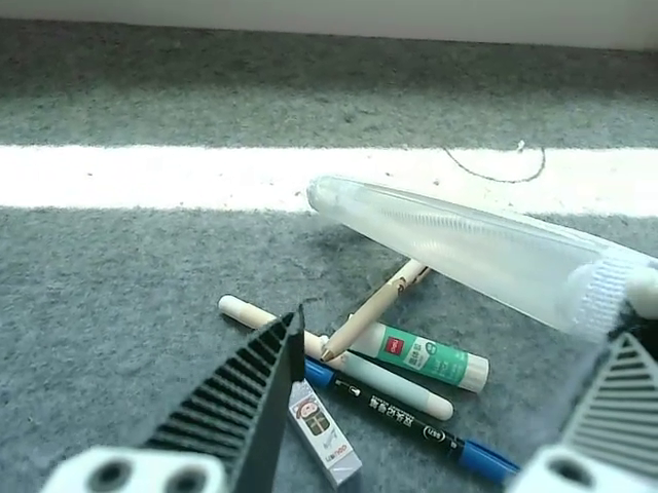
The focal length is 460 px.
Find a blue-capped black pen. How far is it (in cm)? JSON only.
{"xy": [412, 420], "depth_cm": 23.8}
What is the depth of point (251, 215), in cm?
32.3
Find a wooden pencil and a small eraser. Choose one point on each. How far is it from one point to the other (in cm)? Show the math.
Wooden pencil: pixel (374, 305), depth: about 25.9 cm
Small eraser: pixel (324, 431), depth: about 22.6 cm
Gap in the image plane: about 6.3 cm
Depth gap = 25.9 - 22.6 = 3.3 cm
Distance = sqrt(gap in the image plane^2 + depth gap^2) = sqrt(6.3^2 + 3.3^2) = 7.1 cm
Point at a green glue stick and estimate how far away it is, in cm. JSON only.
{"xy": [427, 357], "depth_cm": 25.3}
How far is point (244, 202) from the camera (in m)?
0.329
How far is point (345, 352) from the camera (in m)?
0.258
